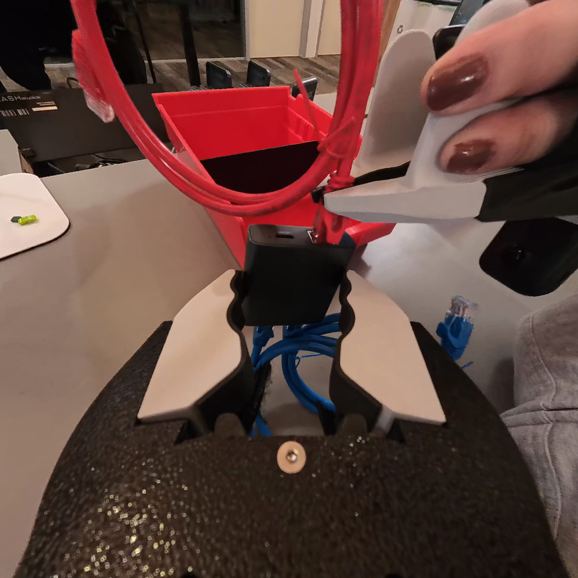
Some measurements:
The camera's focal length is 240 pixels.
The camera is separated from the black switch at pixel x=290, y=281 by 125 mm.
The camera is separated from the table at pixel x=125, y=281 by 269 mm.
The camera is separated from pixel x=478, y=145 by 77 mm.
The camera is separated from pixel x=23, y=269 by 264 mm.
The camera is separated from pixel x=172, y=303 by 260 mm.
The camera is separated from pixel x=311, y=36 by 3554 mm.
